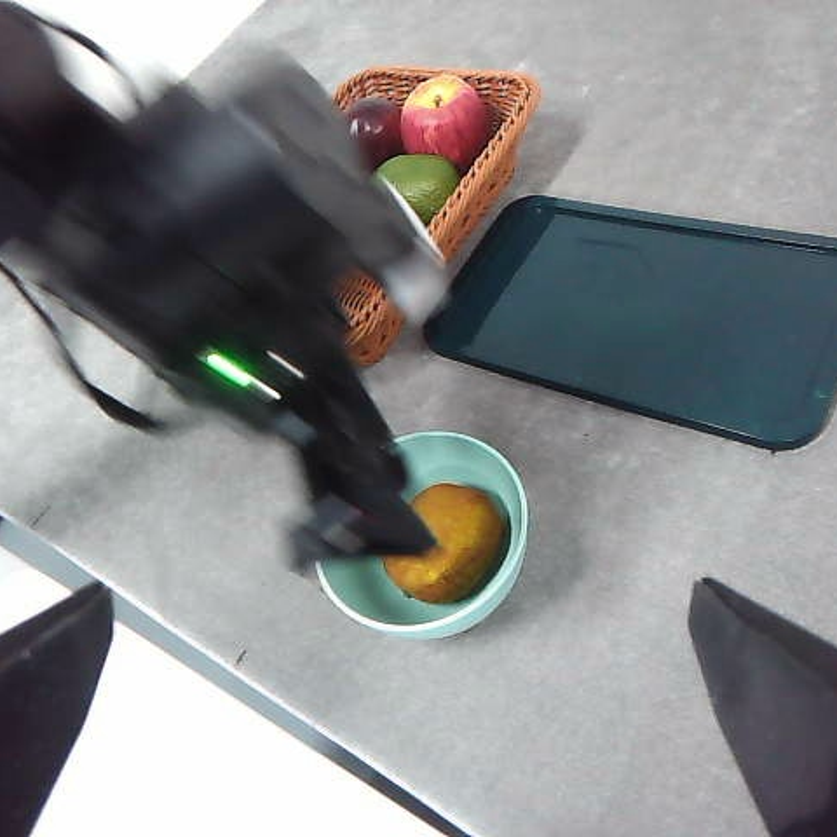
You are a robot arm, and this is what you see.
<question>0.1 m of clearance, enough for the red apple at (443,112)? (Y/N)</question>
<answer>Y</answer>
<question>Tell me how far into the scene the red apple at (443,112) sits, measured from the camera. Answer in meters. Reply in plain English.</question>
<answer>Its depth is about 0.602 m.</answer>
